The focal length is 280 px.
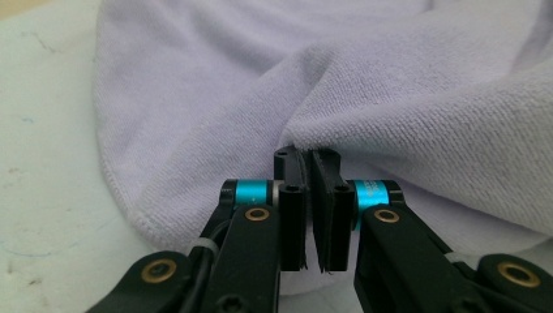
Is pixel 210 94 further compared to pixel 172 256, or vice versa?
pixel 210 94

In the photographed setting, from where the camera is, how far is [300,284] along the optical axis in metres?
0.103

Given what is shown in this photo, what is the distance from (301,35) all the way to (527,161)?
0.164m

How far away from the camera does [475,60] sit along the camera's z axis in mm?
121

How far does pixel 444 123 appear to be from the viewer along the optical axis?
88 millimetres

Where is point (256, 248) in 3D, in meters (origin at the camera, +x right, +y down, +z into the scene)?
(-0.004, 0.020, 0.061)

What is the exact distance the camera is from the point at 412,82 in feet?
0.356

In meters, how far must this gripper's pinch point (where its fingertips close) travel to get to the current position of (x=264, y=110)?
0.040

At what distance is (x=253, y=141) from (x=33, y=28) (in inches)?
8.36

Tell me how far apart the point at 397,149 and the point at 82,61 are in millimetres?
211

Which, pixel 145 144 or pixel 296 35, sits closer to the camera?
pixel 145 144

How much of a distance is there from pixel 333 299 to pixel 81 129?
0.537 feet

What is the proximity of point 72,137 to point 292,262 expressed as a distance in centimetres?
15.1

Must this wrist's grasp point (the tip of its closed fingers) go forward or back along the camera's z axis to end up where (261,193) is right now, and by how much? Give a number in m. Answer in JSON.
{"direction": "back", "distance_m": 0.028}

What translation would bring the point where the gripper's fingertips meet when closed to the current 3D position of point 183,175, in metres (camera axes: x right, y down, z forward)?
(-0.050, 0.001, 0.009)

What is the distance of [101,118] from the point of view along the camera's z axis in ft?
0.554

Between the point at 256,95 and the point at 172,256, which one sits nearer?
the point at 172,256

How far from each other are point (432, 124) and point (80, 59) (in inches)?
8.73

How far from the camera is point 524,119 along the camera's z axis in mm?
81

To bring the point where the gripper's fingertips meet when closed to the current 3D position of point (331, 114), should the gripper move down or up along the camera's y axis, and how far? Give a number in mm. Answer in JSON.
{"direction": "up", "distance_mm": 24}

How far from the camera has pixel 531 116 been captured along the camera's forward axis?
0.080 m

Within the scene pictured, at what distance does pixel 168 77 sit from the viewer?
18.6 centimetres

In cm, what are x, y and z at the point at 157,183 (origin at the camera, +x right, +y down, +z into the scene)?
(-5.2, 1.1, 12.2)

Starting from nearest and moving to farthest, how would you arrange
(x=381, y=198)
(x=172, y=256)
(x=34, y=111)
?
(x=172, y=256) → (x=381, y=198) → (x=34, y=111)

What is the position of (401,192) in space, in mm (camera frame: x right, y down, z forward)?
(36, 10, 83)

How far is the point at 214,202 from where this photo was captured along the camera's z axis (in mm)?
114

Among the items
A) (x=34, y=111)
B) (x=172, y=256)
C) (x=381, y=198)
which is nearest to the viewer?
(x=172, y=256)
